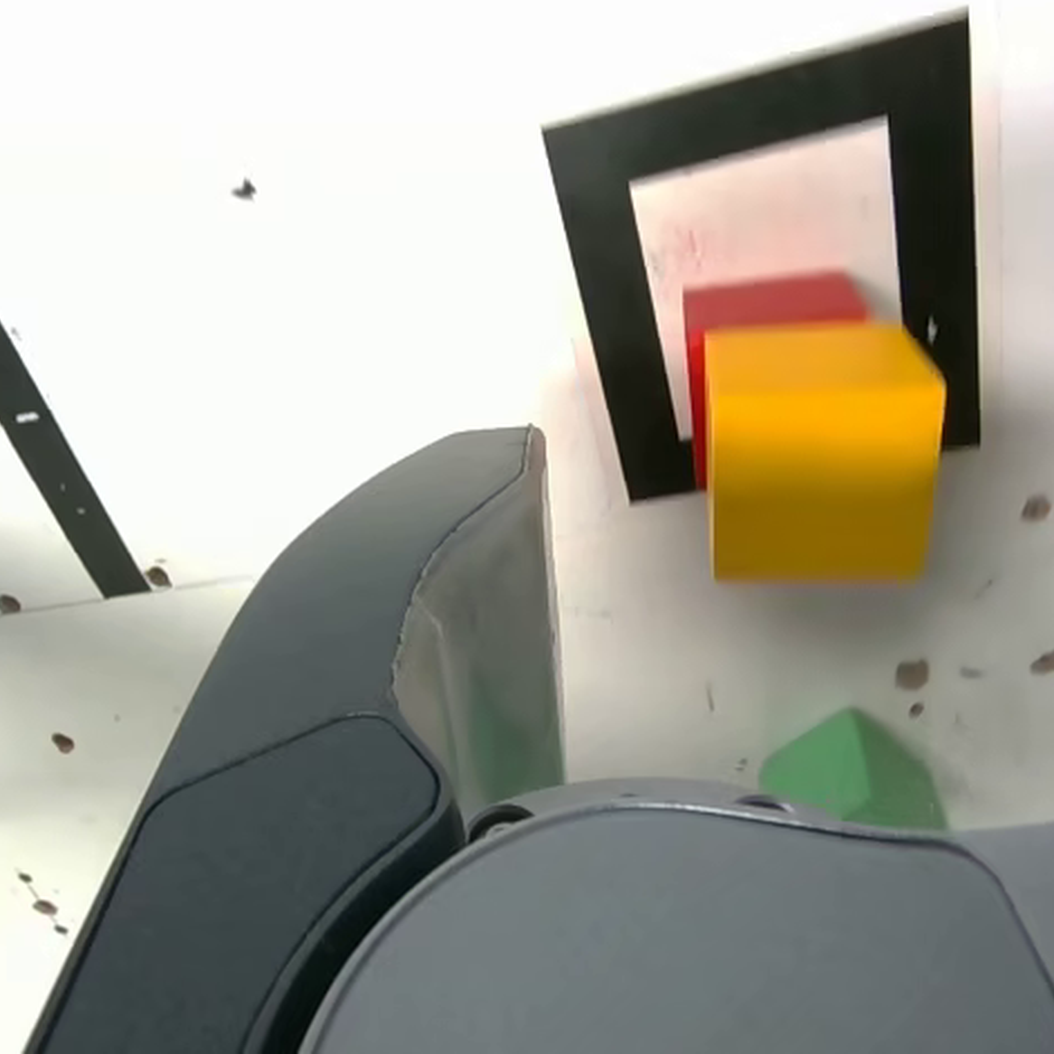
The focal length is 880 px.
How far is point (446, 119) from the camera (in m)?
0.214
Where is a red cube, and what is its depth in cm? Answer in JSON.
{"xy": [775, 309], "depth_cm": 19.9}
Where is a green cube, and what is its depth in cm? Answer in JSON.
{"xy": [851, 768], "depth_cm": 26.6}
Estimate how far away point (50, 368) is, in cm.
26.3
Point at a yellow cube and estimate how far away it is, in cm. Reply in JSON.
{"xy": [824, 444], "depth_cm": 15.7}
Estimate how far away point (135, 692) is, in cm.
32.8
